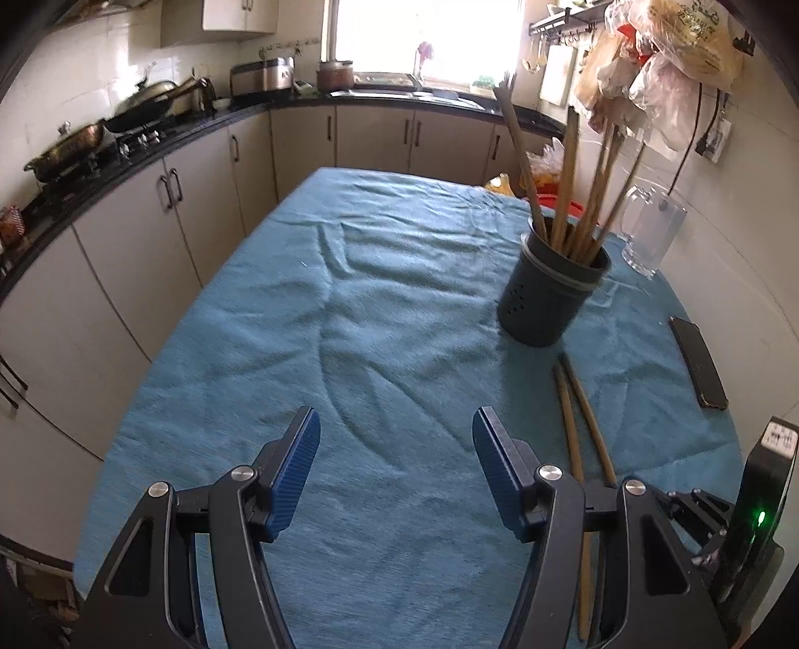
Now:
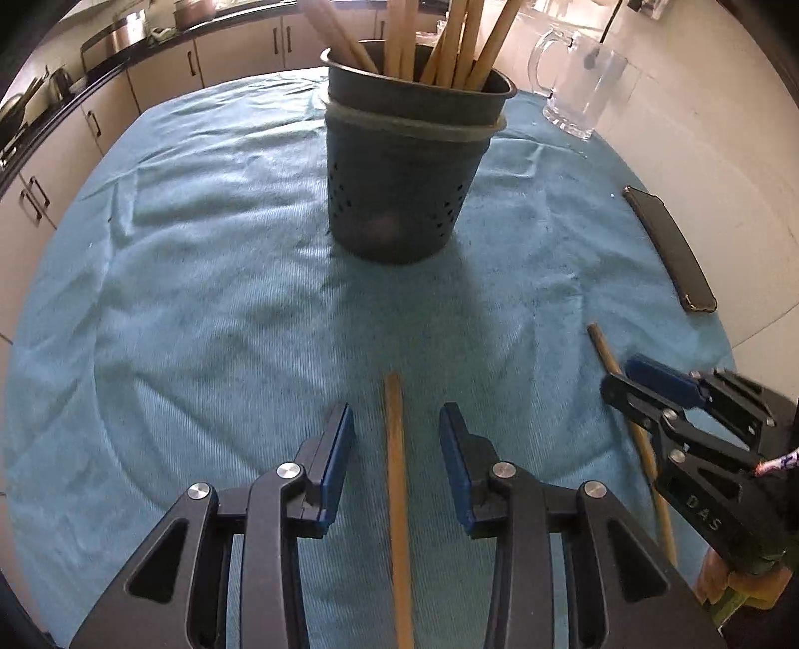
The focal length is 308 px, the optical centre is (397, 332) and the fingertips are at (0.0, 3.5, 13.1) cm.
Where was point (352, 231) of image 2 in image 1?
[516, 323]
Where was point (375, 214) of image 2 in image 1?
[532, 317]
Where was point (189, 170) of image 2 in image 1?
[391, 244]
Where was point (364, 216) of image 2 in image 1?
[526, 317]
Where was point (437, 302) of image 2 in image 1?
[551, 372]
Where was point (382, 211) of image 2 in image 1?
[536, 317]
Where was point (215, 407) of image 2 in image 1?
[430, 395]
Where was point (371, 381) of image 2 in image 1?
[520, 404]
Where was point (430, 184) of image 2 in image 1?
[563, 309]
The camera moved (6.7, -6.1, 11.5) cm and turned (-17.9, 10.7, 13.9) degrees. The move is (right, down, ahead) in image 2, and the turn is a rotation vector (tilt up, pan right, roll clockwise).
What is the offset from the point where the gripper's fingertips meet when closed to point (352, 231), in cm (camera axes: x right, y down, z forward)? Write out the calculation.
In image 1: (516, 323)
Lens distortion: too large to triangulate
Depth by eye ≈ 14.9 cm
Right of the camera ≈ -2.3 cm
Down from the camera ≈ -5.1 cm
Offset = (right, down, depth) - fingertips = (-2.3, -5.1, 14.9) - (0.0, 3.5, 13.1) = (-2.3, -8.6, 1.8) cm
Between the fingers? no
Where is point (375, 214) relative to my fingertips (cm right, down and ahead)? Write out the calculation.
In image 1: (532, 317)
Lens distortion: too large to triangulate
Depth by eye ≈ 13.2 cm
Right of the camera ≈ -1.0 cm
Down from the camera ≈ -5.4 cm
Offset = (right, down, depth) - fingertips = (-1.0, -5.4, 13.2) - (0.0, 3.5, 13.1) = (-1.0, -8.9, 0.1) cm
Between the fingers? no
